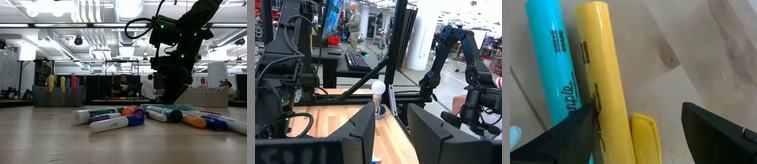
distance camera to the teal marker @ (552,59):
106 millimetres.
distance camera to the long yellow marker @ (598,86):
108 millimetres.
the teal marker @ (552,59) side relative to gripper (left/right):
Left.
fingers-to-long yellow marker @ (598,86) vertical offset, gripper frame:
Up: 14 millimetres.
